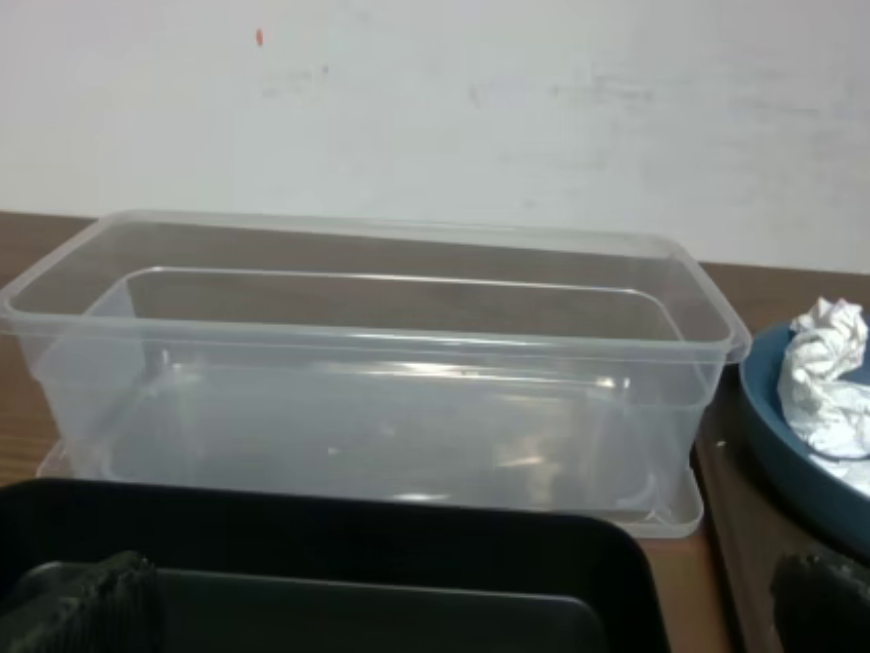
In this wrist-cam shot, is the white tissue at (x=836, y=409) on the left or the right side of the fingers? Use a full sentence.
Horizontally, the white tissue at (x=836, y=409) is offset from the gripper to the right.

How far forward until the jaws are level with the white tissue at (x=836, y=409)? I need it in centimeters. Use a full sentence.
The axial distance from the jaws to the white tissue at (x=836, y=409) is 25.1 cm.

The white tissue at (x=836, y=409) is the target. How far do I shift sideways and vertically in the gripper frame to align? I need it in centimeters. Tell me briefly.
Go 21.0 cm to the right and 12.3 cm down.

